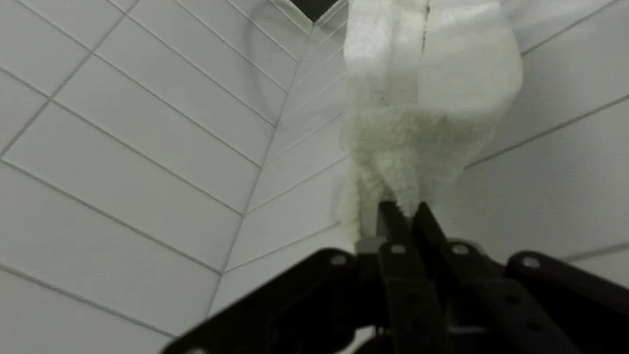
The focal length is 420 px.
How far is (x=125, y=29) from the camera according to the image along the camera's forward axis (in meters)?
0.476

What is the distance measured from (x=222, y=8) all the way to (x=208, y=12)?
30mm

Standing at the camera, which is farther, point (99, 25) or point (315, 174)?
point (99, 25)

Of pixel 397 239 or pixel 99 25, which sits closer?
pixel 397 239

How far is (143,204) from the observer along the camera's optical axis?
0.411 m

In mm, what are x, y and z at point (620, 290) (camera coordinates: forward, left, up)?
(104, -79, -29)

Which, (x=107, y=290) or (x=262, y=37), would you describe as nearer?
(x=107, y=290)

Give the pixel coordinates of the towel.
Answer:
(427,95)

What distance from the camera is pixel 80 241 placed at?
363 mm

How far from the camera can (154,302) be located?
1.251 ft

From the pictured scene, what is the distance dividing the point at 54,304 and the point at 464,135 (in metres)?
0.334

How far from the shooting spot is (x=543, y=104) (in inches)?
8.64

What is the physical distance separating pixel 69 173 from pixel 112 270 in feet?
0.310

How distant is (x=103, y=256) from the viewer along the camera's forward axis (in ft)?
1.214

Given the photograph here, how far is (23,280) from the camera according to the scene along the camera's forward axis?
12.88 inches

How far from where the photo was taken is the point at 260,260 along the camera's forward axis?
14.74 inches

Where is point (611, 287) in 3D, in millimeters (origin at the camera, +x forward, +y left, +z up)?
(105, -77, -29)
